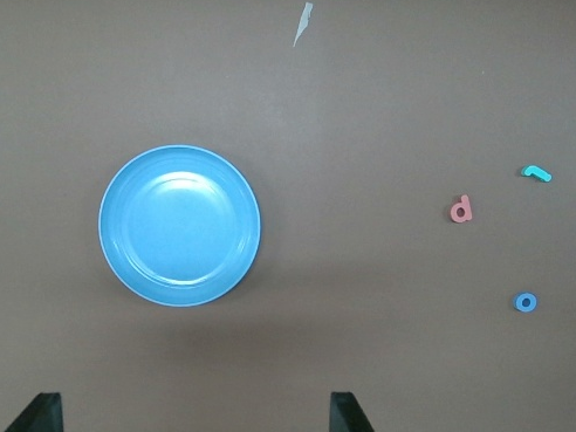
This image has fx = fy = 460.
Checking alignment with the blue plate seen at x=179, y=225: does the arm go left or right?
Left
What's the end-effector-frame vertical offset between the gripper's line and the blue plate? Round it.
3 cm up
The blue plate: still ahead of the fingertips after they advance 98 cm in the direction they face? (yes/no)
No
